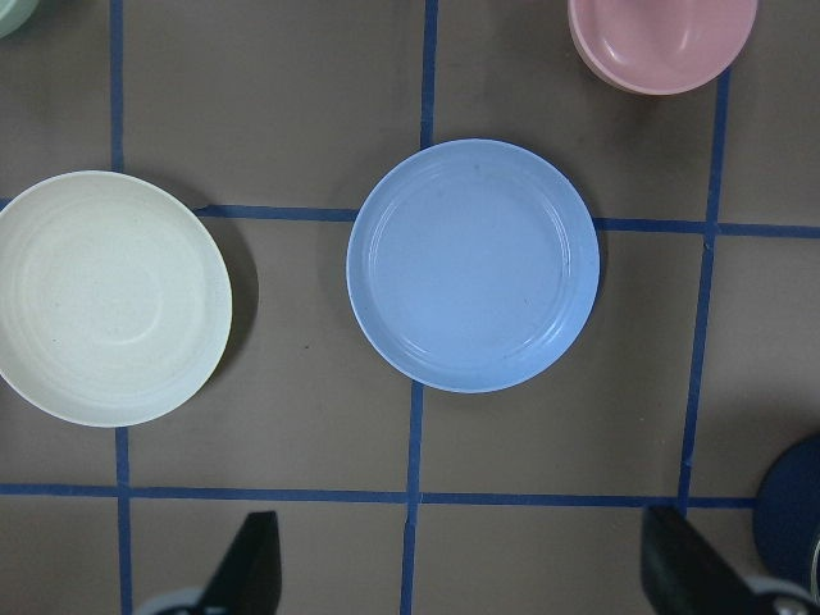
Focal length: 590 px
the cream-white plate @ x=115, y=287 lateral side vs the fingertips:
Left
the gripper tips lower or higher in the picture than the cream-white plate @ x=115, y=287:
Lower
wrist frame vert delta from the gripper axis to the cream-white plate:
Up: 4.4 centimeters
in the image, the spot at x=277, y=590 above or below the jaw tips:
Below
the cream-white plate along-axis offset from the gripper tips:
32.9 centimeters
